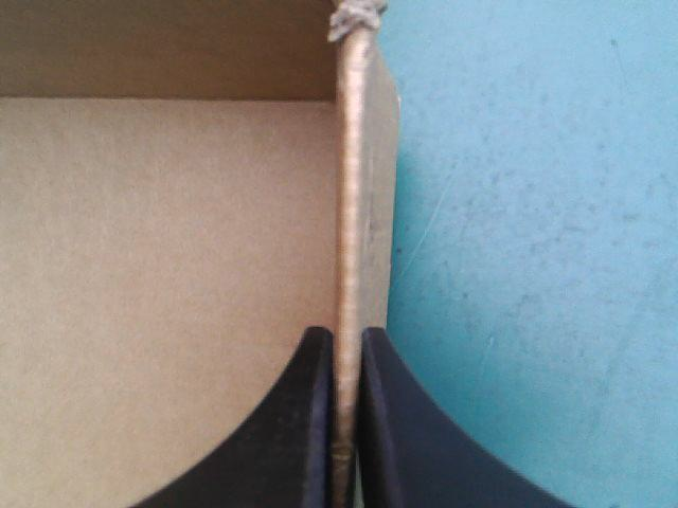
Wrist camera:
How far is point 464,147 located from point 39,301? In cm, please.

19.3 cm

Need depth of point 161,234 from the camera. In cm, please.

22.1 cm

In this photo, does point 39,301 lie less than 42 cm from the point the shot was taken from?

yes

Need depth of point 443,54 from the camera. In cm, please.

21.9 cm

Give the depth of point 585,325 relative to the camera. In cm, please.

19.2 cm

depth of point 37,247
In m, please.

0.232 m

